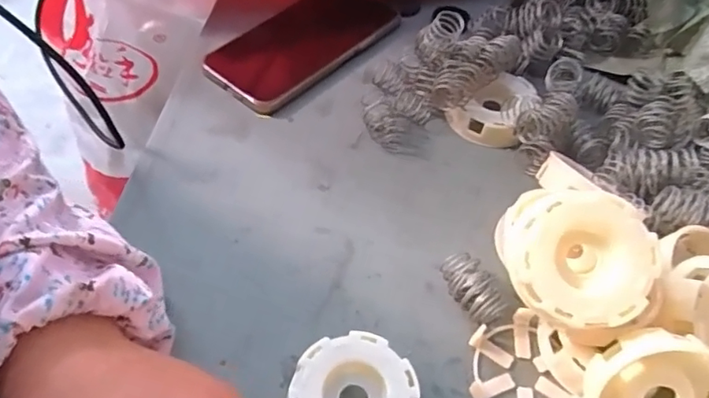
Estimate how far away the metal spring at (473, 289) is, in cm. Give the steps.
Endpoints: (448, 257), (498, 319)
Real span ≈ 4.7 cm
Span in the image = √((498 − 448)² + (319 − 257)²) = 80 px
Focal length ≈ 540 px
Depth = focal length × real span ÷ span in the image = 540 × 4.7 ÷ 80 = 31.7 cm
